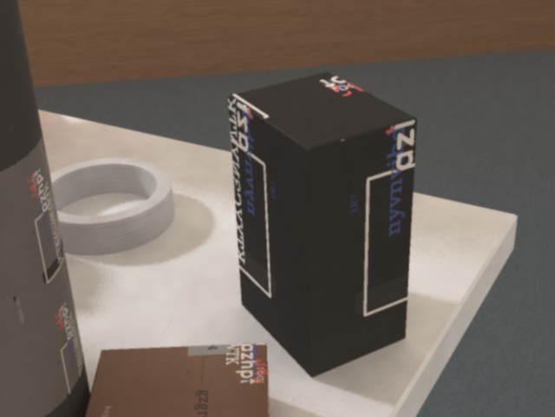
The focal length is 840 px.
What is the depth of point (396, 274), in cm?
43.5
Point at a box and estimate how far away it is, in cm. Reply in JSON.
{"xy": [323, 216], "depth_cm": 39.2}
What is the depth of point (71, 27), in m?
3.23
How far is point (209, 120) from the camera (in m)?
2.98
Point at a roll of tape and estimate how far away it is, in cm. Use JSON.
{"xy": [118, 225], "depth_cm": 53.9}
